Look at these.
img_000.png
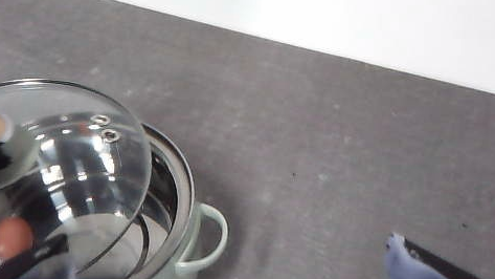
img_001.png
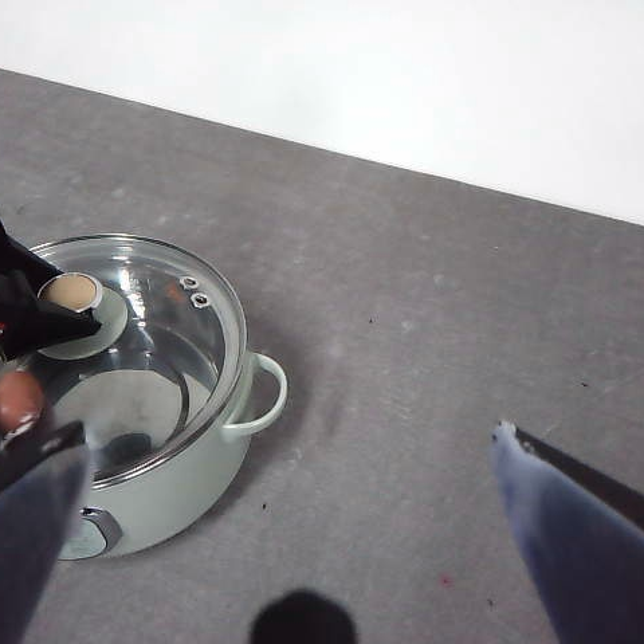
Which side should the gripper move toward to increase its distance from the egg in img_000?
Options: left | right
right
